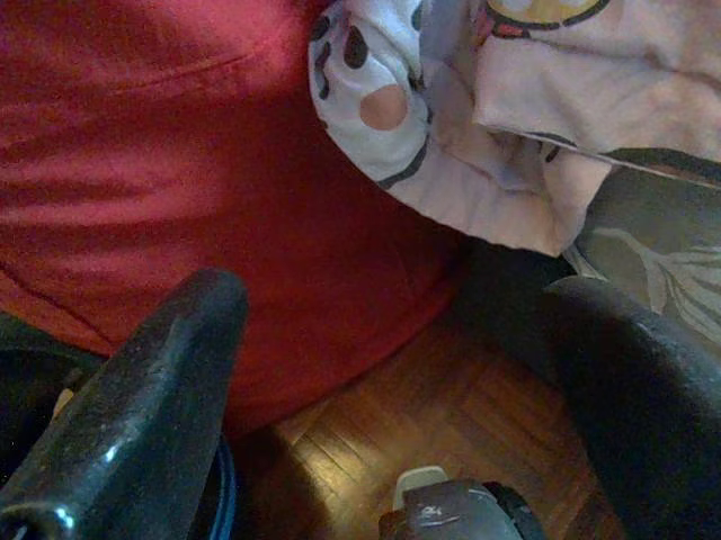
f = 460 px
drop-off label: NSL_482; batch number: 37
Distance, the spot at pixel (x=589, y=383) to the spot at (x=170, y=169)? ~21 centimetres
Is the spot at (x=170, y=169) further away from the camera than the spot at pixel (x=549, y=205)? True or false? false
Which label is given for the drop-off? NSL_482
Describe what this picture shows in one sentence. Two dark gripper fingers reach toward a large red fabric item beside a pale pink patterned cloth, with a parquet floor and a grey object below.
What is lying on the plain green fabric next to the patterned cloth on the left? The large plain fabric is red, not green.
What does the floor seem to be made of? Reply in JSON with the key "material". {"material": "wood"}
